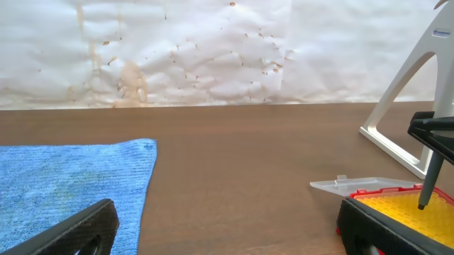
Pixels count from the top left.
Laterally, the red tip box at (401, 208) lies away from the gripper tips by 19 cm right.
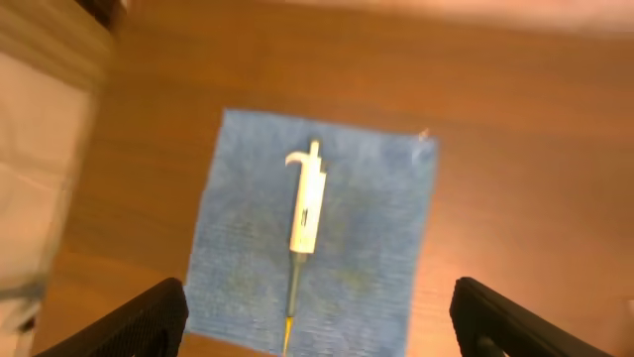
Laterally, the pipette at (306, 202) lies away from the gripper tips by 2 cm left.
